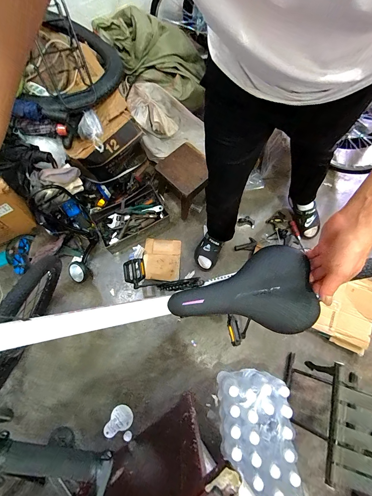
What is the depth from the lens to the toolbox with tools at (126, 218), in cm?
124.4
